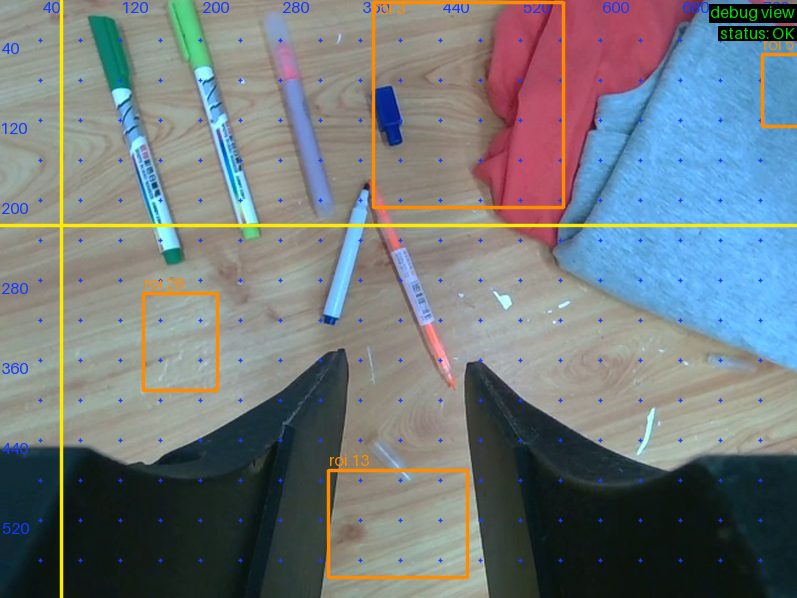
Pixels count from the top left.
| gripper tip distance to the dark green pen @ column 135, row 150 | 21.6 centimetres |
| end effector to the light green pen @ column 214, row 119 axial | 17.2 centimetres |
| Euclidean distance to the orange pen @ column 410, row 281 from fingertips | 14.8 centimetres |
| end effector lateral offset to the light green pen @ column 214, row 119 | left by 11.2 centimetres |
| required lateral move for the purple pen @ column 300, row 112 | left |
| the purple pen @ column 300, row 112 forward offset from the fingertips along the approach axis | 18.3 centimetres |
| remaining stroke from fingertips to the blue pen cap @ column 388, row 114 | 18.9 centimetres |
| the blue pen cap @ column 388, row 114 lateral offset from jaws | left by 1.4 centimetres |
